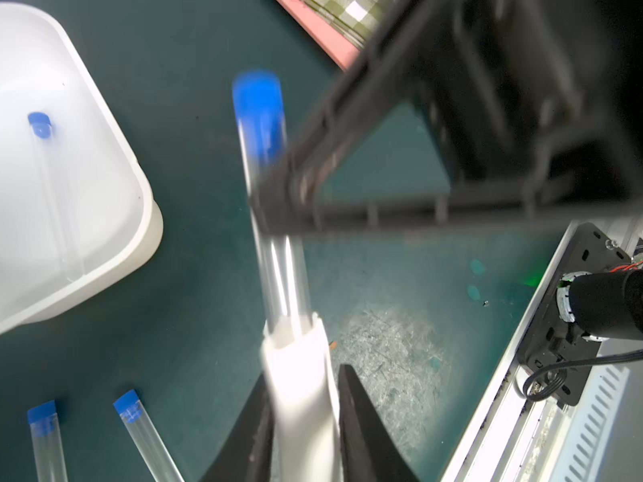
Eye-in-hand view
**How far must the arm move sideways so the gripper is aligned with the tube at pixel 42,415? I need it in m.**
left 0.207 meters

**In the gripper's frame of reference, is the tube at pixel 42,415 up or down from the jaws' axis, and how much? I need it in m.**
down 0.127 meters

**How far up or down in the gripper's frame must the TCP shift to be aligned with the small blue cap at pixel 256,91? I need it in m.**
up 0.087 meters

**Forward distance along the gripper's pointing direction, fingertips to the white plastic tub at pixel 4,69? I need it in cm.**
23.6 centimeters

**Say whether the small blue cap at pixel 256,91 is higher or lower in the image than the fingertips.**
higher

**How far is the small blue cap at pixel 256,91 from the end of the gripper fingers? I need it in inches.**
3.6 inches

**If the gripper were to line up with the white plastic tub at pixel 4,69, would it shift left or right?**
left

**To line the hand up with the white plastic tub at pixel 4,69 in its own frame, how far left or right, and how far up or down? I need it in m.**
left 0.291 meters / up 0.103 meters

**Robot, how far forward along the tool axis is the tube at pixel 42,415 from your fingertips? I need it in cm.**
6.6 centimeters

